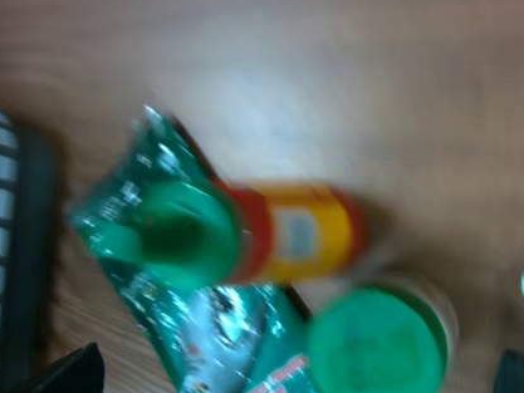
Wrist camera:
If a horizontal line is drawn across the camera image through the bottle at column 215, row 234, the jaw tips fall below it.
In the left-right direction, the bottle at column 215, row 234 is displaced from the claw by 1 inch to the left.
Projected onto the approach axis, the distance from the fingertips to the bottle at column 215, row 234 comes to 2 inches.
